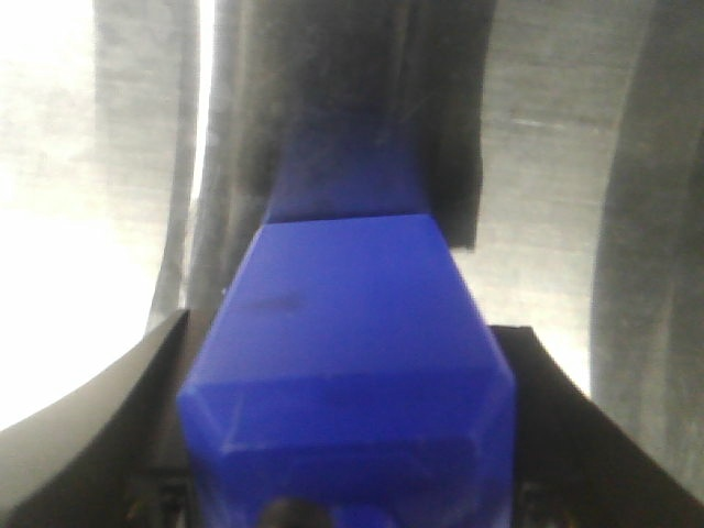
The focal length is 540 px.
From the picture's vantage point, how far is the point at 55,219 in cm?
13.4

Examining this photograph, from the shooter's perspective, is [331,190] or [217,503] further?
[331,190]

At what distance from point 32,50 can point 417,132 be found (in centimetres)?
8.7

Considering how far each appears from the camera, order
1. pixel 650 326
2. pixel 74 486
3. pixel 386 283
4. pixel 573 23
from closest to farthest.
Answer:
pixel 74 486 → pixel 386 283 → pixel 573 23 → pixel 650 326

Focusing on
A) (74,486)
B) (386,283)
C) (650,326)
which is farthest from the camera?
(650,326)

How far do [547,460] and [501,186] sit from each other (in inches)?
2.76

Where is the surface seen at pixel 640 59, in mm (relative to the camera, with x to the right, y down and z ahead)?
(65, -38, 117)

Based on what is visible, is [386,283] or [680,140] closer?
[386,283]

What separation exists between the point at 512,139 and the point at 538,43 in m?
0.021

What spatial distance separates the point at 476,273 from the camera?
0.448 feet

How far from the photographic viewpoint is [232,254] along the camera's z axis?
0.136m

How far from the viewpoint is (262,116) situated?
0.408ft

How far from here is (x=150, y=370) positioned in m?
0.090

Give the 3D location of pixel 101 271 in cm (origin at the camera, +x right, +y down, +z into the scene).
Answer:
(-6.0, 0.8, 13.9)

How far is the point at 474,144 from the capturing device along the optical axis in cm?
12.5

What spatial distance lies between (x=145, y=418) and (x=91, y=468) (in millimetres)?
16

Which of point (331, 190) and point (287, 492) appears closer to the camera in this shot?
point (287, 492)

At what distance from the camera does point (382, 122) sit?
12.4cm

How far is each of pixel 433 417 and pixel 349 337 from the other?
0.017 meters

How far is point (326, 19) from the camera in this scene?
11.7 cm

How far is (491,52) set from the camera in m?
0.118

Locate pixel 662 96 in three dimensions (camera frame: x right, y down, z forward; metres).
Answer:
(0.071, -0.031, 0.120)

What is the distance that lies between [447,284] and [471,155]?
47 mm
